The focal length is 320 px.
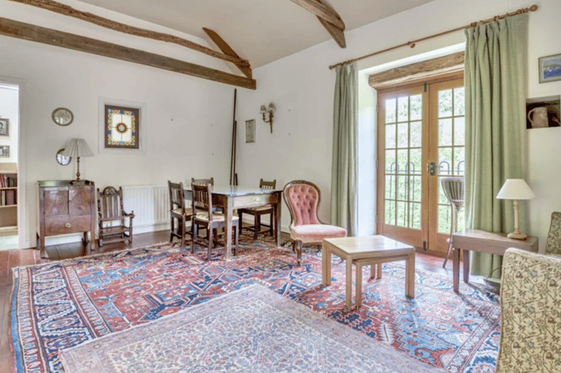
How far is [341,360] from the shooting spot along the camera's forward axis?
1.85 m

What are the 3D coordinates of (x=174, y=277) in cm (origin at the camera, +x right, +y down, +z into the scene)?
(-106, 92, 321)

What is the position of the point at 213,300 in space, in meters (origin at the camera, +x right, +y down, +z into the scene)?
(-0.56, 0.95, 2.65)

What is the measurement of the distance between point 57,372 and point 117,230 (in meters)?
3.36

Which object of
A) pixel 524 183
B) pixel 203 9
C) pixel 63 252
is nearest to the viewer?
pixel 524 183

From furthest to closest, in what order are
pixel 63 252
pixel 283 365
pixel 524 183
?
1. pixel 63 252
2. pixel 524 183
3. pixel 283 365

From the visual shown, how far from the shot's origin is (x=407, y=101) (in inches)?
171

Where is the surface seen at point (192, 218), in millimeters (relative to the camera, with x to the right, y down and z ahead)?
(-1136, 411, 4121)

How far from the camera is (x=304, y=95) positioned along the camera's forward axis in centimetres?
523

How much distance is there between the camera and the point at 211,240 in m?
3.89

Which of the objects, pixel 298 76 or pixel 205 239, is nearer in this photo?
pixel 205 239

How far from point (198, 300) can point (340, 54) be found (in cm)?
387

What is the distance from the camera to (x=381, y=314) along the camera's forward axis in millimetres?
2432

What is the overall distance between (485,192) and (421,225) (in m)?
1.24

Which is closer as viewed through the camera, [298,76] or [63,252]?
[63,252]

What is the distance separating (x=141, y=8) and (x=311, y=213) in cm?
407

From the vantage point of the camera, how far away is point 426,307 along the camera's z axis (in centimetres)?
258

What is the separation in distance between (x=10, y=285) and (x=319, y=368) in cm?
301

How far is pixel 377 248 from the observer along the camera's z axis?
2.71 m

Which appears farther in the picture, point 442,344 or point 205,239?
point 205,239

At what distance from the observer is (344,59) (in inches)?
183

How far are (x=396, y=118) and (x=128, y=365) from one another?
415 centimetres

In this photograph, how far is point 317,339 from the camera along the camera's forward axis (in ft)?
6.75
